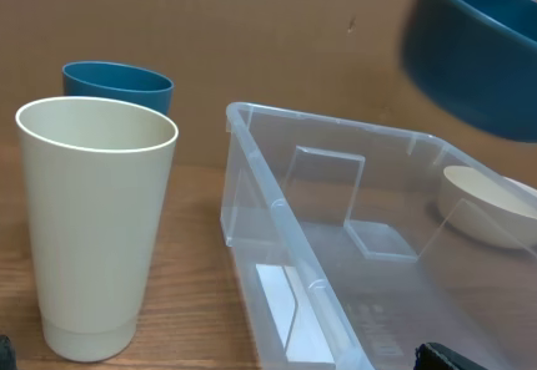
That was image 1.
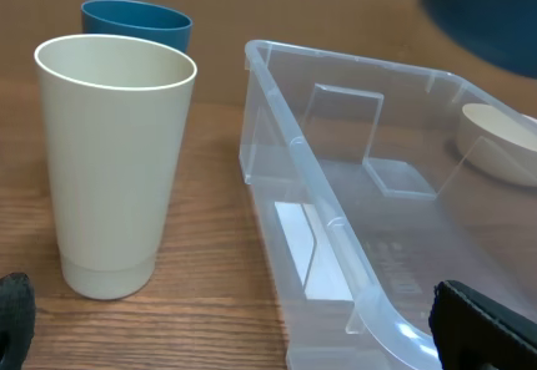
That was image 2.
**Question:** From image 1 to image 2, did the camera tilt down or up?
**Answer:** down

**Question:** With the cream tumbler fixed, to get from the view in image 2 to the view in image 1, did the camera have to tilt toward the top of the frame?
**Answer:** yes

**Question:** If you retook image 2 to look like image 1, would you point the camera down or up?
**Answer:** up

